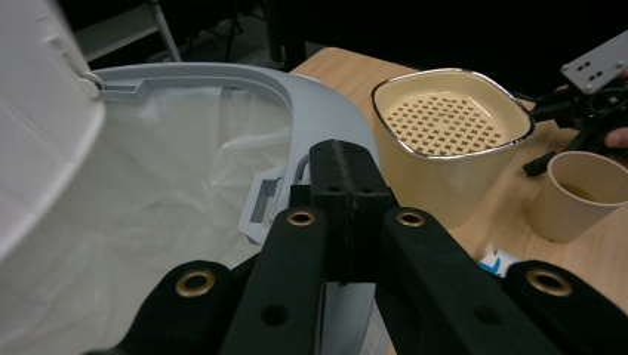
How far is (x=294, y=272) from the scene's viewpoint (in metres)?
0.06

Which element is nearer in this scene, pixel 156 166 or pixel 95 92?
pixel 95 92

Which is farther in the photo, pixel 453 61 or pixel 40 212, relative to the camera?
pixel 453 61

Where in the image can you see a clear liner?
[169, 170]

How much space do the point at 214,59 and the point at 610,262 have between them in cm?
211.7

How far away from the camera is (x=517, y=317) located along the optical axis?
0.160ft

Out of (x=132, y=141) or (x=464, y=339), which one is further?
(x=132, y=141)

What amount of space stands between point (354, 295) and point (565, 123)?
48.8cm

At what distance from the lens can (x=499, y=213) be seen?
0.39 m

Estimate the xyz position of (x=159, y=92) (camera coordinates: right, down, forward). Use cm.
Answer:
(-9.2, -5.1, 19.1)

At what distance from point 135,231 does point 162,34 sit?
6.692 feet

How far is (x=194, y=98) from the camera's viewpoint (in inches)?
7.53

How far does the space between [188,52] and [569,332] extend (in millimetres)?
2409

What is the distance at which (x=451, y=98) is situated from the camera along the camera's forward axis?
1.245 ft

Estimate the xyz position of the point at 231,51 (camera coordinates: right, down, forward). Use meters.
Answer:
(-0.530, -0.817, 2.061)

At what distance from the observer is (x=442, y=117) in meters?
0.36

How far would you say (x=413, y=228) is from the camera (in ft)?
0.23

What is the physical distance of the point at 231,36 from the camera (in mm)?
1999
